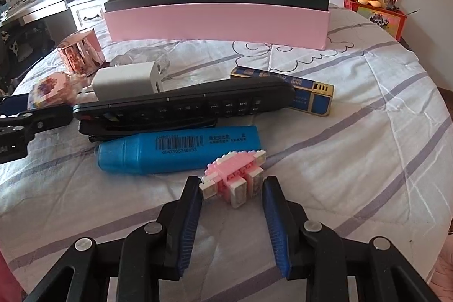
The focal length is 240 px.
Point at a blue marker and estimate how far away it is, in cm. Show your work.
Location: (178, 155)
Endpoints: (177, 130), (180, 171)
Size in the image = √((180 - 177)² + (171 - 130)²) = 41 px
True size ≈ 2.5 cm
Distance from the camera = focal length · true size / size in the image = 240 · 2.5 / 41 = 14.6 cm
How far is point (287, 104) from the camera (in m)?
0.16
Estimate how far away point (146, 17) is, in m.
0.26
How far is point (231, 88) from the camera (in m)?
0.14
